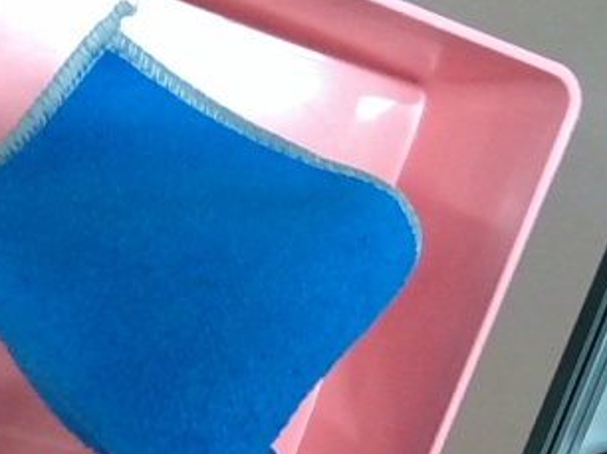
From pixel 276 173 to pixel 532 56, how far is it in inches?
4.72

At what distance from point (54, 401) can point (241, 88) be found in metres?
0.215

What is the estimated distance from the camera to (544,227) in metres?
0.411

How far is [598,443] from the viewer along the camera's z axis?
1.320 m

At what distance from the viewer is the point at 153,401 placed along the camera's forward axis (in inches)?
5.82

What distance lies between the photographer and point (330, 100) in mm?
363

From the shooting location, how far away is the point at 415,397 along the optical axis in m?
0.318

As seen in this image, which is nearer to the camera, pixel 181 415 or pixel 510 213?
pixel 181 415

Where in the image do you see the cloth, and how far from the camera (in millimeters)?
[181,326], 162 millimeters

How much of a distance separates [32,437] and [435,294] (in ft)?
0.653

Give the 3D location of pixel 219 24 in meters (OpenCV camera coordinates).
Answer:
(-0.038, -0.088, 0.339)

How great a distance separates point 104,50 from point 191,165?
64 mm

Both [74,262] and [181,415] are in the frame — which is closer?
[181,415]

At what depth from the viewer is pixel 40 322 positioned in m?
0.163

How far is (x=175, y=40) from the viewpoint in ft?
1.098

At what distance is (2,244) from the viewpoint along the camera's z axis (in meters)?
0.182

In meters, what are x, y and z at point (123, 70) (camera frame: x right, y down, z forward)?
(-0.056, -0.049, 0.239)
